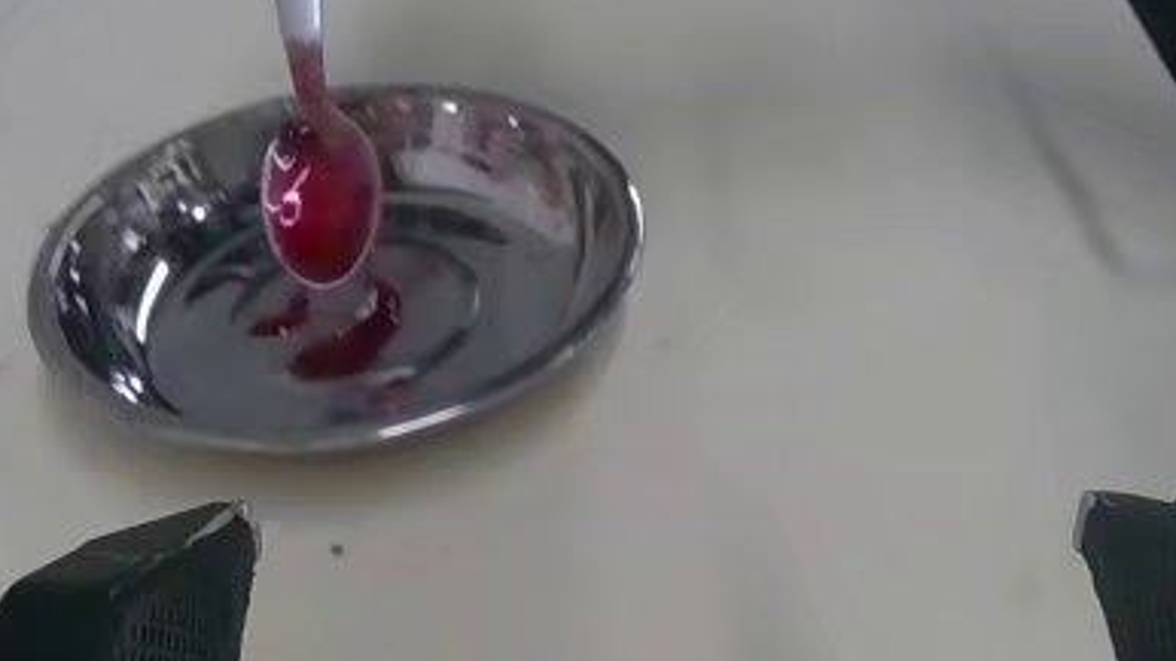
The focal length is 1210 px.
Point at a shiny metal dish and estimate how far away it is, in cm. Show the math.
Location: (169, 315)
Edge pixels: (32, 320), (640, 223)
Apparent size = sqrt((640 - 32)**2 + (320 - 223)**2) = 616 px
True size ~ 13.6 cm
Depth = focal length * true size / apparent size = 1210 * 13.6 / 616 = 26.7 cm
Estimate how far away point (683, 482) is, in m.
0.244
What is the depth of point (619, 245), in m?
0.273
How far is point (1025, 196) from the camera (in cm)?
31.3
